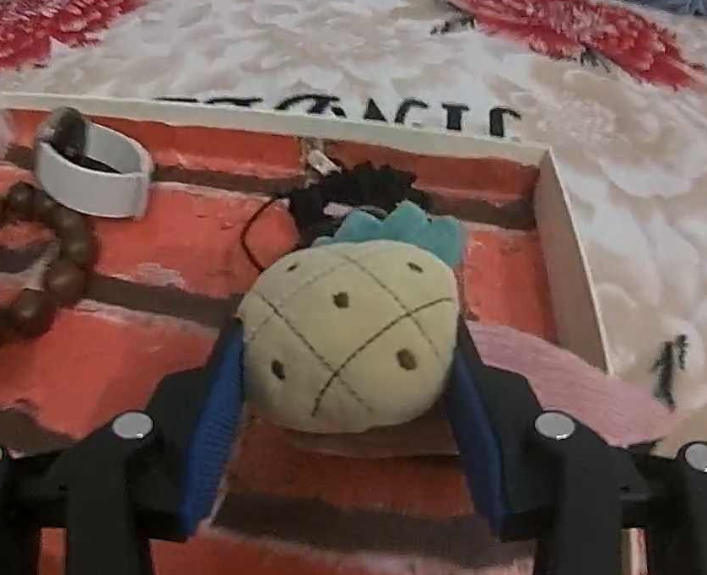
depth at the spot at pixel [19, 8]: 17.1 in
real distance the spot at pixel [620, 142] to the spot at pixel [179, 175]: 10.6 in
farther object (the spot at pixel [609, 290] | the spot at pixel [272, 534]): The spot at pixel [609, 290]
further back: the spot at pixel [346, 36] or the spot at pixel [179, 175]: The spot at pixel [346, 36]
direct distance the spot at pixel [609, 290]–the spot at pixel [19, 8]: 24.4 in
